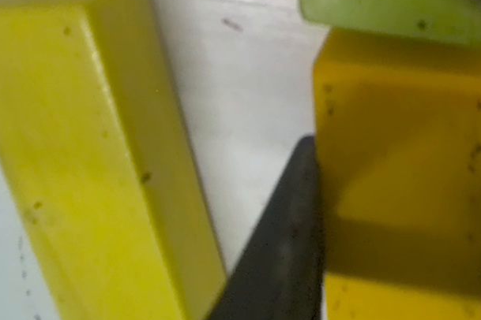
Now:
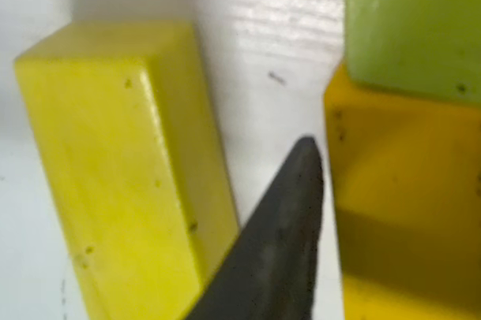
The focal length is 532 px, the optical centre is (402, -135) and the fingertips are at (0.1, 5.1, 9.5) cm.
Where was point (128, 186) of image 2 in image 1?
[74, 138]
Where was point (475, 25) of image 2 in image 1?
out of view
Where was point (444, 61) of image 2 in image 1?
out of view
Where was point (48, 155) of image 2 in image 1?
out of view
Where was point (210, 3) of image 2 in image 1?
out of view
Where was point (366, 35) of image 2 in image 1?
out of view
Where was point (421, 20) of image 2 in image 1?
out of view
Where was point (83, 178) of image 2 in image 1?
[26, 131]
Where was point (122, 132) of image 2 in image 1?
[64, 82]
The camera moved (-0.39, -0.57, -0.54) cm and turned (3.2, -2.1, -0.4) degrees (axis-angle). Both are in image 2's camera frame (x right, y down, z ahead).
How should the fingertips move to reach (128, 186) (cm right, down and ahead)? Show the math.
Match in image 1: (74, 138)
Lens distortion: small
Corrected for the turn = (74, 138) rotated by (-3.2, 2.1, 0.4) degrees = (89, 168)
Parallax in x = 89 - 128 = -39 px
Pixels from centre = 89 - 402 = -313 px
Depth = (focal length * move right - pixels from centre * move ahead) / parallax = (532 * (-0.39) - (-313) * (-0.54)) / (-39) = (-207.48 - 169.02) / (-39) = -376.5 / (-39) = 9.7 cm
Right of the camera: about -5.0 cm
Down from the camera: about 5.4 cm
Offset = (right, down, depth) - fingertips = (-5.0, 5.4, 9.7) - (0.1, 5.1, 9.5) = (-5.1, 0.3, 0.2) cm
Is that point where the fingertips would close? no
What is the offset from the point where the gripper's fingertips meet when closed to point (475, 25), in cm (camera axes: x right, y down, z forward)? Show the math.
Match in image 1: out of view, so can't triangulate
Depth: about 7.5 cm
Right of the camera: about 1.0 cm
Down from the camera: about 2.1 cm
Offset = (right, down, depth) - fingertips = (1.0, 2.1, 7.5) - (0.1, 5.1, 9.5) = (0.9, -3.0, -2.0) cm
Is that point where the fingertips would close? no
